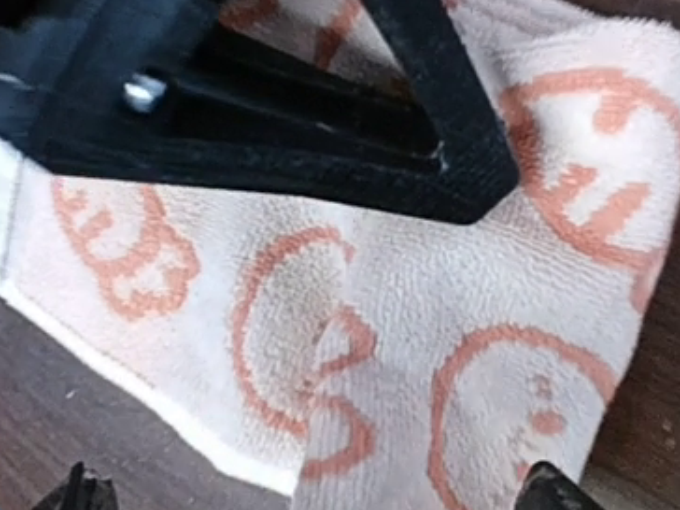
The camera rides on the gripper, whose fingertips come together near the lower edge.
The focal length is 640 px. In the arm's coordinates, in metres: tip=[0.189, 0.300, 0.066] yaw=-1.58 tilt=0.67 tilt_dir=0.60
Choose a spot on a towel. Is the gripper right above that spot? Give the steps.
Towel: pixel (374, 365)
Spot straight below the gripper: (363, 459)
Error right in the picture ≈ 0.001 m
Error up in the picture ≈ 0.018 m
Picture right, in the arm's axes = (cos(yaw), sin(yaw)) = (cos(-1.58), sin(-1.58)) = (-0.009, -1.000)
Picture up, in the arm's axes = (-sin(yaw), cos(yaw)) = (1.000, -0.009)
Move = error right * picture right + error up * picture up = 0.001 * (-0.009, -1.000) + 0.018 * (1.000, -0.009) = (0.018, -0.001) m
Goal = tip + move = (0.189, 0.300) + (0.018, -0.001) = (0.207, 0.299) m
Length of the move = sqrt(0.018^2 + (-0.001)^2) = 0.018 m
Lined up (within 0.02 m)? 0.018 < 0.02, so yes
